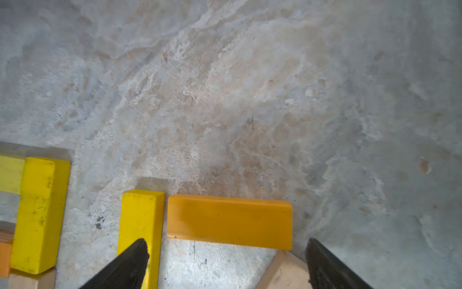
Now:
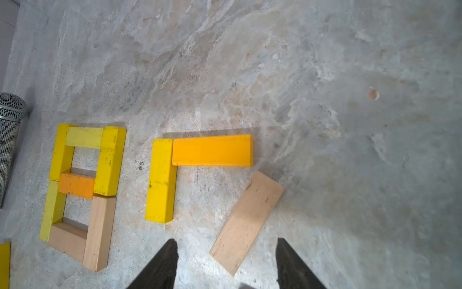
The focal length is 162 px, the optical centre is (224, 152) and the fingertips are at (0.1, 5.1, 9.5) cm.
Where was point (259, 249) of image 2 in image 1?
out of view
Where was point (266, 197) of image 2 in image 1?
out of view
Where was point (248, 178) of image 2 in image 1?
[269, 255]
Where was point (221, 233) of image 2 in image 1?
out of view
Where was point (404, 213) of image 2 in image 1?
out of view
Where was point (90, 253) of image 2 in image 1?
out of view
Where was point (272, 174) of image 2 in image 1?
[301, 253]
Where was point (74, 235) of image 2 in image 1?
out of view
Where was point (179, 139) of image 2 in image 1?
[173, 194]
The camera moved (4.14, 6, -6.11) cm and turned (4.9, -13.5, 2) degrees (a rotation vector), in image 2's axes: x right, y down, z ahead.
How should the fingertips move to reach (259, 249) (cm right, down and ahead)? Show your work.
Same point in image 1: out of view, so can't triangulate
Depth ≈ 15.9 cm
Right of the camera ≈ 3.5 cm
Down from the camera ≈ 8.8 cm
Offset = (right, down, depth) - fingertips = (3.5, 8.8, 15.9) - (0.1, 5.1, 9.5) = (3.4, 3.7, 6.4) cm
Would closing now pinch that exact spot? no
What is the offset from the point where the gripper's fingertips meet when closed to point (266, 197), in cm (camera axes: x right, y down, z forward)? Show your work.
Same point in image 1: out of view, so can't triangulate
Depth ≈ 14.8 cm
Right of the camera ≈ 3.9 cm
Down from the camera ≈ 3.8 cm
Offset = (right, down, depth) - fingertips = (3.9, 3.8, 14.8) - (0.1, 5.1, 9.5) = (3.8, -1.3, 5.3) cm
Would closing now pinch that exact spot? no
